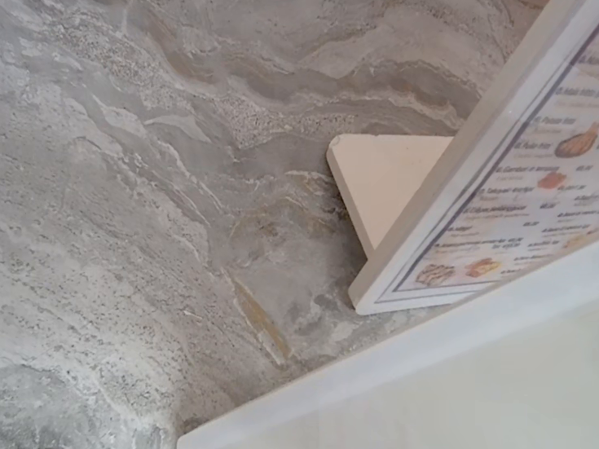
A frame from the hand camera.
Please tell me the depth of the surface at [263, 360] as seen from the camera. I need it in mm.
278 mm
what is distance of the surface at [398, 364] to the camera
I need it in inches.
6.1 in
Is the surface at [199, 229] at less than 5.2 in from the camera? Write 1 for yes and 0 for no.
0
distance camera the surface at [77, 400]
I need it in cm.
23.2 cm
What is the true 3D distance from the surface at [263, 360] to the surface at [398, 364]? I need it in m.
0.134 m
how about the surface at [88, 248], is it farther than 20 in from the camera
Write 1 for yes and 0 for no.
0
